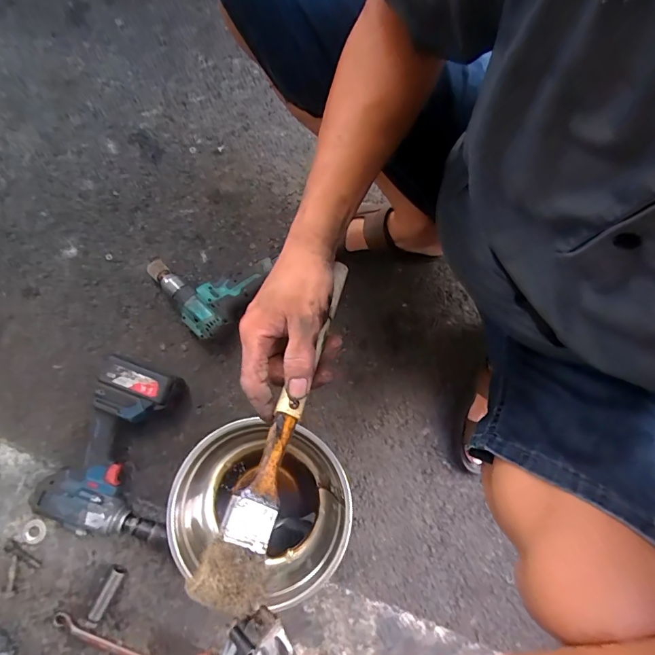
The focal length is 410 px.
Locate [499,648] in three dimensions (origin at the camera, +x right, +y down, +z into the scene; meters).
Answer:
(0.258, 0.481, 0.610)

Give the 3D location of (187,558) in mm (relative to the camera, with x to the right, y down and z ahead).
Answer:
(-187, 308, 544)

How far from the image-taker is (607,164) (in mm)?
206

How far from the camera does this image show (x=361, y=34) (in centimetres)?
33.0

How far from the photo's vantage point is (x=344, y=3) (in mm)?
396

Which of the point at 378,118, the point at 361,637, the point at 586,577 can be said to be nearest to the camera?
the point at 586,577

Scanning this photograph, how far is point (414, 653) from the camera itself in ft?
1.978

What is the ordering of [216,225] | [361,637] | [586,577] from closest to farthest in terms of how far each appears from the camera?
[586,577], [361,637], [216,225]

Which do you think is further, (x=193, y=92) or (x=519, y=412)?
(x=193, y=92)

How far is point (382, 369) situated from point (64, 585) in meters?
0.590

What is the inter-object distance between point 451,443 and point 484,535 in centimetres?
14.9

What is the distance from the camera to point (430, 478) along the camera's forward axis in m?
0.659

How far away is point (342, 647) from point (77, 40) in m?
1.198

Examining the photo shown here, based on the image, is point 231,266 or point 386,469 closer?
point 386,469

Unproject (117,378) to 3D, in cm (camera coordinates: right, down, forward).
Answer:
(-31.2, 7.6, 60.3)

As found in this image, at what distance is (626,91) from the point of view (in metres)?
0.178

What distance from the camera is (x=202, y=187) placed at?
29.30 inches

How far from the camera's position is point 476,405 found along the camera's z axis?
0.637m

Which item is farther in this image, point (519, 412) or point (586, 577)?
point (519, 412)

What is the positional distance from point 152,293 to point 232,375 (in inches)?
8.08

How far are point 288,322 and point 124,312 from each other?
0.493 metres

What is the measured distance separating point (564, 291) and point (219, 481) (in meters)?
0.550

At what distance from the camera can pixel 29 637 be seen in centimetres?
59.2
